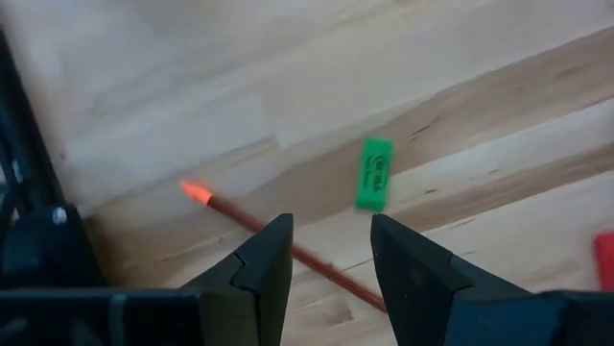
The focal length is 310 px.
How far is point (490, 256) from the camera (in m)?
0.21
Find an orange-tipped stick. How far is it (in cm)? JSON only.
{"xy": [197, 192], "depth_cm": 22.0}
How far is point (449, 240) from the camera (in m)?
0.21
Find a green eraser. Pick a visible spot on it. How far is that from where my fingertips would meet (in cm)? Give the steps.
Where the fingertips would meet: at (338, 230), depth ≈ 11.0 cm
Green eraser: at (376, 162), depth ≈ 20.9 cm
Forward = object depth - fingertip depth = 20.9 - 11.0 = 9.9 cm
Right of the fingertips ≈ 3.5 cm
Down from the fingertips ≈ -2.8 cm
Total distance = sqrt(forward^2 + right^2 + down^2) = sqrt(9.9^2 + 3.5^2 + (-2.8)^2) = 10.9 cm
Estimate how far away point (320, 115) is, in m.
0.22
